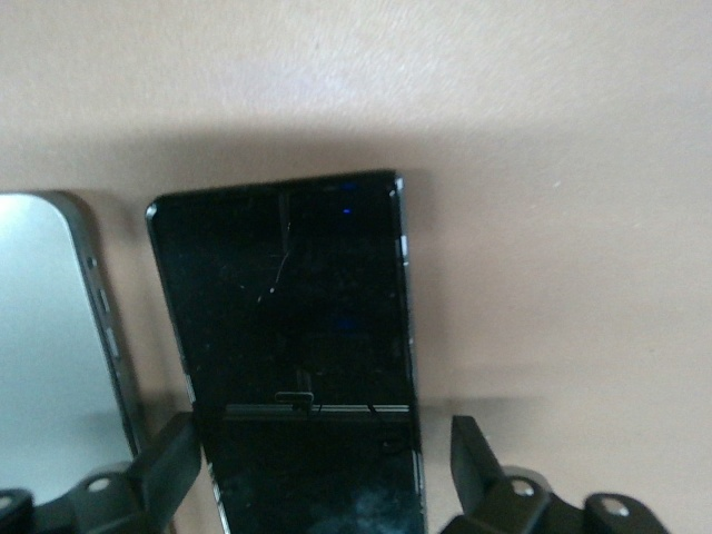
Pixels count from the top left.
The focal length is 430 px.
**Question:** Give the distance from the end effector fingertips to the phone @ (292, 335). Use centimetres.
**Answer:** 5.6 cm

